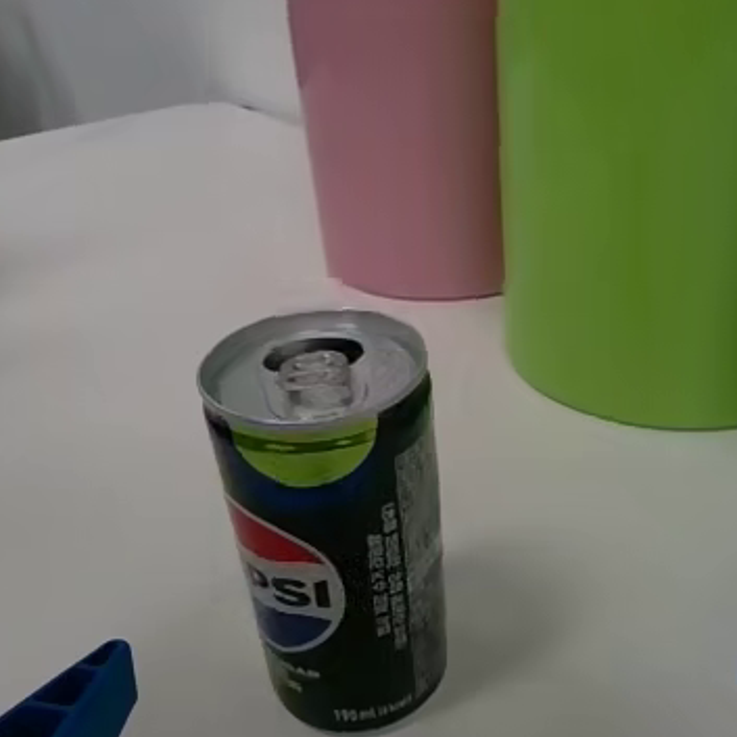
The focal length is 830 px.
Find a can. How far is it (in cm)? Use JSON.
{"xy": [328, 518], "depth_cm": 17.9}
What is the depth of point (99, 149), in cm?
76.0
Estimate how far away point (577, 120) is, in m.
0.29
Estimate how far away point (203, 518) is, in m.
0.31
